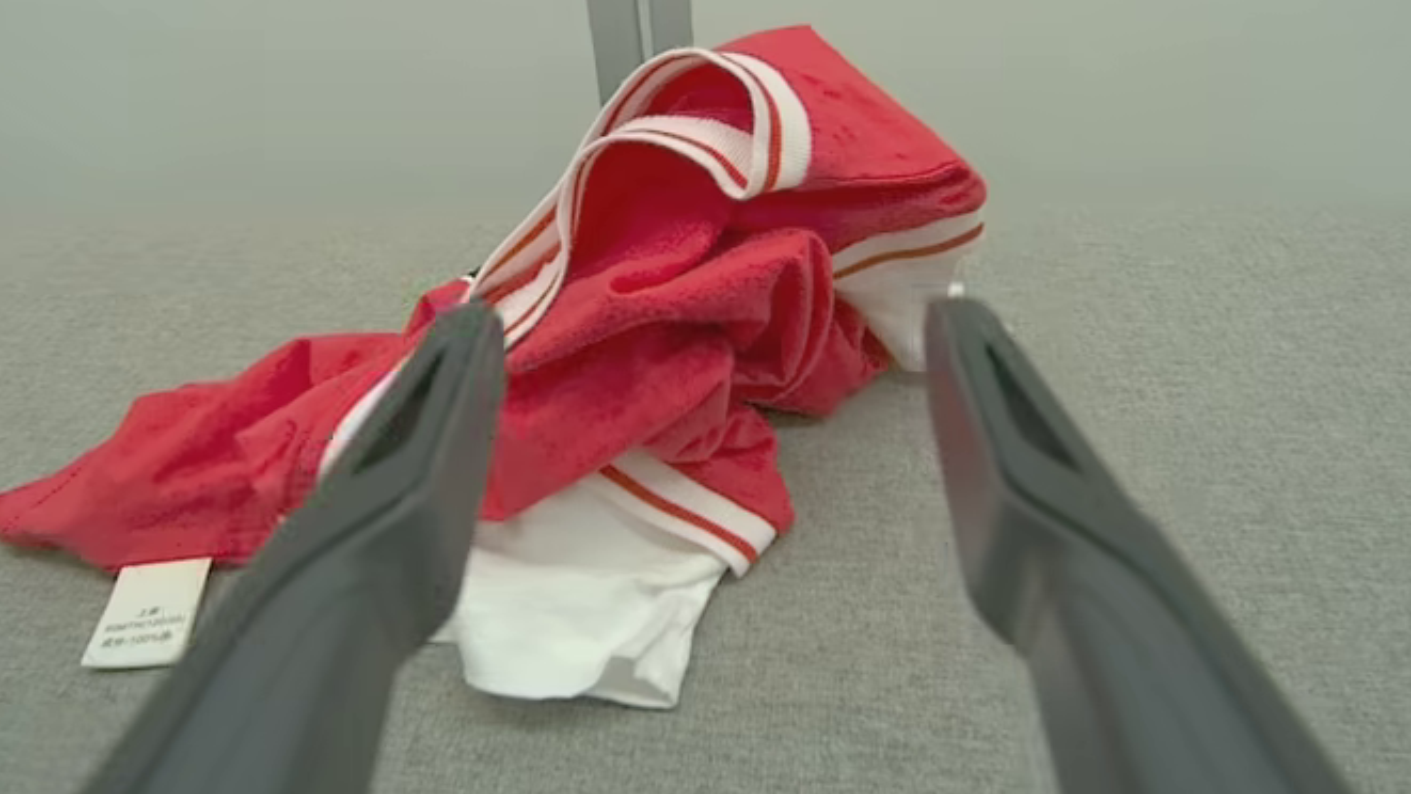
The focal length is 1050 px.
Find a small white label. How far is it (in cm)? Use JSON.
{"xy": [148, 617], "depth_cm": 28.7}
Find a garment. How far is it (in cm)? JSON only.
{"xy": [726, 265], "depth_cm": 26.2}
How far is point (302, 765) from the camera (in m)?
0.064
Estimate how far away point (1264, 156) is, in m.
0.769
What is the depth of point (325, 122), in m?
0.888
